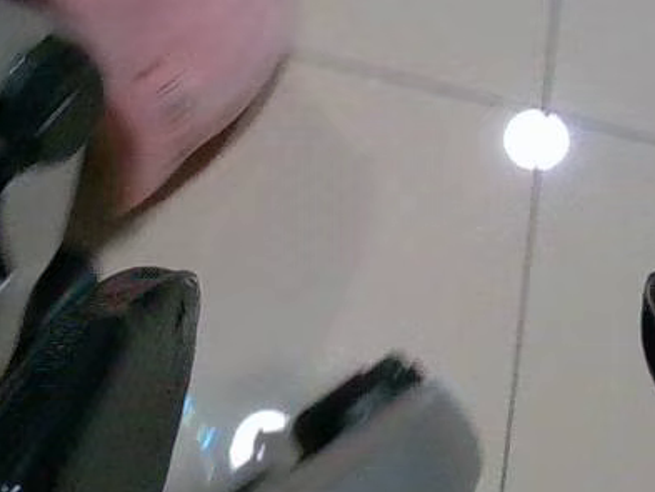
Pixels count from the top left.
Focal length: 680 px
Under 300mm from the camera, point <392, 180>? No.
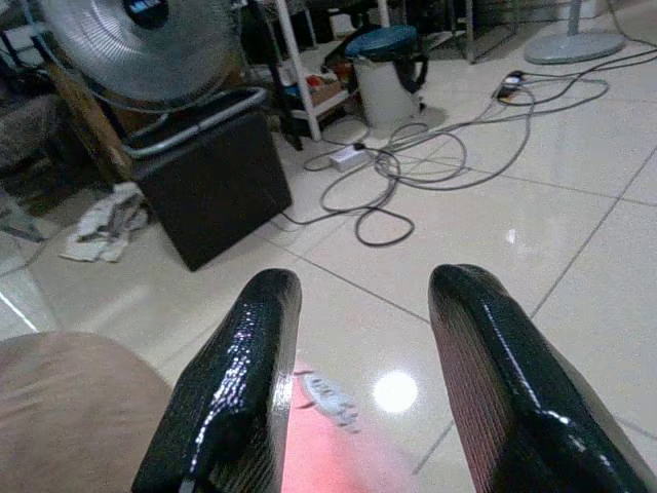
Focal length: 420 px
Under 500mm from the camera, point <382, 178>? No.
